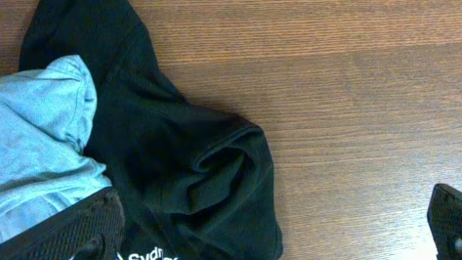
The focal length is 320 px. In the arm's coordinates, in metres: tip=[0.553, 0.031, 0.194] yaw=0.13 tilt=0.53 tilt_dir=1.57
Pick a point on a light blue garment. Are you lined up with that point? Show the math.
Light blue garment: pixel (30, 176)
Where the gripper would land: (261, 145)
Error right in the image ≈ -0.173 m
Error up in the image ≈ -0.022 m
Image right, in the arm's axes = (cos(yaw), sin(yaw)) = (cos(0.13), sin(0.13)) = (0.992, 0.130)
Image up, in the arm's axes = (-sin(yaw), cos(yaw)) = (-0.130, 0.992)
Move = error right · image right + error up · image up = -0.173 · (0.992, 0.130) + (-0.022) · (-0.130, 0.992) = (-0.169, -0.044) m
New position = tip + move = (0.553, 0.031) + (-0.169, -0.044) = (0.384, -0.013) m
Distance to move = √((-0.169)² + (-0.044)²) = 0.175 m
Lined up (within 0.02 m)? 0.175 ≥ 0.02, so no
